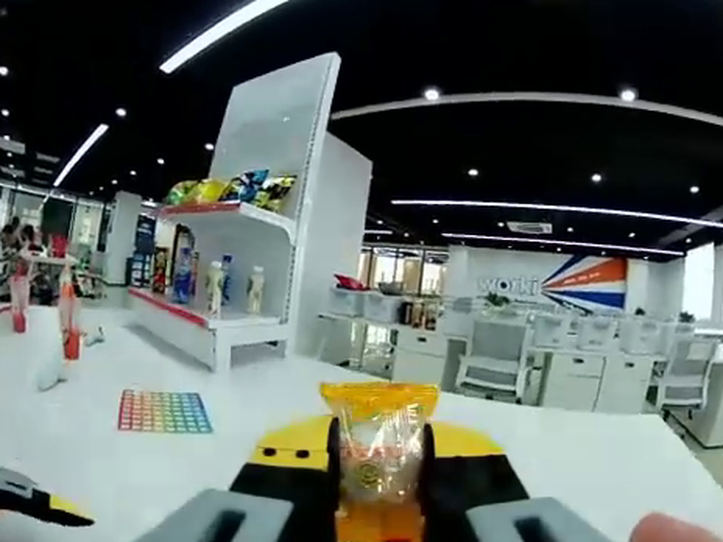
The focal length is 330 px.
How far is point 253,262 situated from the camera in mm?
1280

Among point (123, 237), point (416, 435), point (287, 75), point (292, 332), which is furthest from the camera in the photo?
point (123, 237)

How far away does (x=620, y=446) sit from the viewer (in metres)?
0.527

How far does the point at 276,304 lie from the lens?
122.7 cm

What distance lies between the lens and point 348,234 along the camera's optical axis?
11.831 ft

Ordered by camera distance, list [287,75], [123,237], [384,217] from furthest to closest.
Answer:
[123,237] → [384,217] → [287,75]

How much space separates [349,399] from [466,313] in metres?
2.263

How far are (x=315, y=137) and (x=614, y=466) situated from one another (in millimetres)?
1451

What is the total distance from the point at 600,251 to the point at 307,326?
5.580 m

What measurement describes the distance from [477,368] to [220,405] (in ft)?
6.326

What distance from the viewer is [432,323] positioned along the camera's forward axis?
8.545 feet

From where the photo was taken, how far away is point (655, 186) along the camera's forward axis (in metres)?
3.004

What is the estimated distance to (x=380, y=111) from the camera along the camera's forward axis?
9.832 ft

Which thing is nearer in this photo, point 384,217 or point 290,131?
point 290,131

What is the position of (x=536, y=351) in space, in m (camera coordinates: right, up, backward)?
(1.204, -0.566, -1.996)

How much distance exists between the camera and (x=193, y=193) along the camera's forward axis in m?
1.208

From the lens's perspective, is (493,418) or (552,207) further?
(552,207)

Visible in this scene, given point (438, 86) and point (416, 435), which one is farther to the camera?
point (438, 86)

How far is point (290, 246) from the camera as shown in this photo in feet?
4.008

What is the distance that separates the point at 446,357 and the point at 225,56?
3.205 m

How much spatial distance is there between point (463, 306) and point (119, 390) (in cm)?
212.1

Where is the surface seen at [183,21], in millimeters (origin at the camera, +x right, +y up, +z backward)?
(-1473, 1977, -1761)

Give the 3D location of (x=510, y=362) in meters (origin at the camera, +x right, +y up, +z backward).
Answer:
(1.032, -0.646, -2.069)
